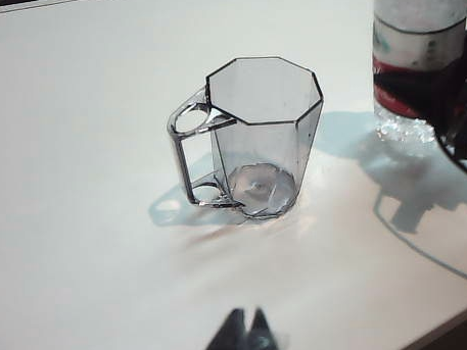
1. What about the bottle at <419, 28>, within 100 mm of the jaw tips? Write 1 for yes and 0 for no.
0
